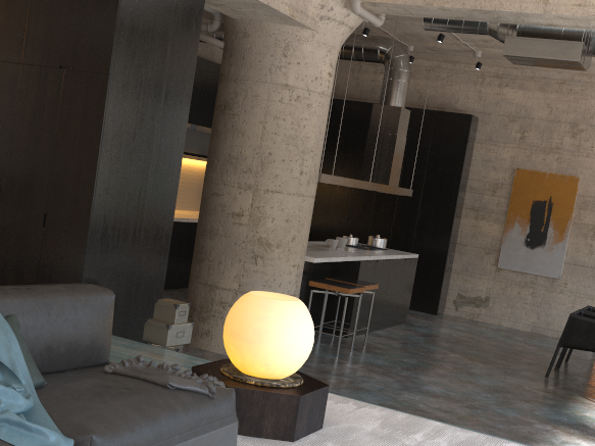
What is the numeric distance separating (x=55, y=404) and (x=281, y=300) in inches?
63.9

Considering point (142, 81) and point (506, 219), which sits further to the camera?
point (506, 219)

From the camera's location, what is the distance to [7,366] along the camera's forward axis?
2.95 meters

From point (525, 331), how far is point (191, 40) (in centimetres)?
845

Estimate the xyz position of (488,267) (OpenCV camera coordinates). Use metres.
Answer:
(2.88, 0.68, 13.68)

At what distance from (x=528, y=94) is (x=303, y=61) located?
20.6 ft

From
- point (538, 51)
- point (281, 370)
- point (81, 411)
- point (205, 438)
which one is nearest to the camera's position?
point (81, 411)

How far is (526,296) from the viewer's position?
44.1 ft

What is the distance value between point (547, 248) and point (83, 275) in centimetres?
895

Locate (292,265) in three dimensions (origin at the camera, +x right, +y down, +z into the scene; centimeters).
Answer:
(-5, 40, 847)

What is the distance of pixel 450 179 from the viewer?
13.5 metres

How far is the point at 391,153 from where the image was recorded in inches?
452

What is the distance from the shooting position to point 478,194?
13.8 m

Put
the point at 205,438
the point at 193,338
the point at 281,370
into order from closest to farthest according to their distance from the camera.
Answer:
the point at 205,438 → the point at 281,370 → the point at 193,338

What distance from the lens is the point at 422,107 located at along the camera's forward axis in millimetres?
14165

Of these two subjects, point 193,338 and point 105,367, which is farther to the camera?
point 193,338

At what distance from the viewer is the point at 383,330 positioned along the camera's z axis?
37.1 ft

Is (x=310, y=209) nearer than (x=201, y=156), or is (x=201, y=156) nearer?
(x=310, y=209)

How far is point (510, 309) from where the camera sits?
44.4 ft

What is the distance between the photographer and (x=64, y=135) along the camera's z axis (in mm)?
5976

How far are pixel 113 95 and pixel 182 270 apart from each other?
6.33 metres

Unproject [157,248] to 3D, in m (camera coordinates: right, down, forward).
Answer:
(-1.03, 0.19, 6.65)

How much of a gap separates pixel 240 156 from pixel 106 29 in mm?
2573
